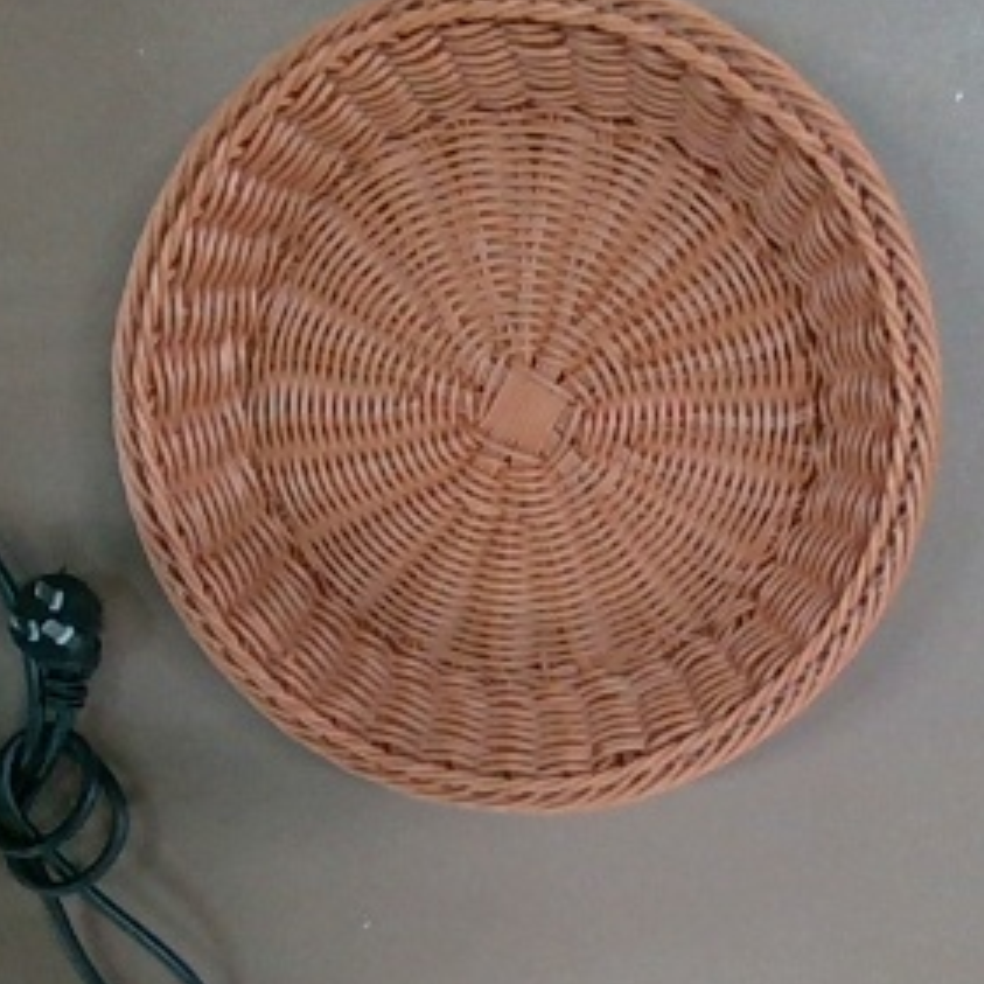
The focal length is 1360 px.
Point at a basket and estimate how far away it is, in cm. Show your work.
Location: (530, 344)
Endpoints: (117, 390), (936, 390)
Size in pixels = 936 - 117 = 819 px
Real size ≈ 28.7 cm
Depth = focal length · real size / size in pixels = 1360 · 28.7 / 819 = 47.7 cm
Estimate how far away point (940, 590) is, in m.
0.540
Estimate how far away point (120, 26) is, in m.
0.499
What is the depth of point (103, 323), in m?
0.531
